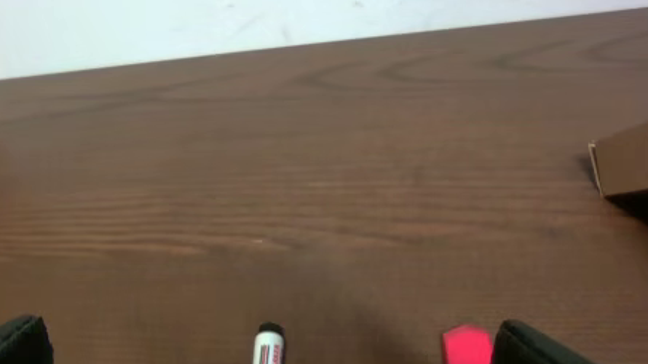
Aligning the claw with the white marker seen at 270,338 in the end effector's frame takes 0.1 inches right and 4.8 inches down.
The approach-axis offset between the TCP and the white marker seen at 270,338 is 4.8 inches.
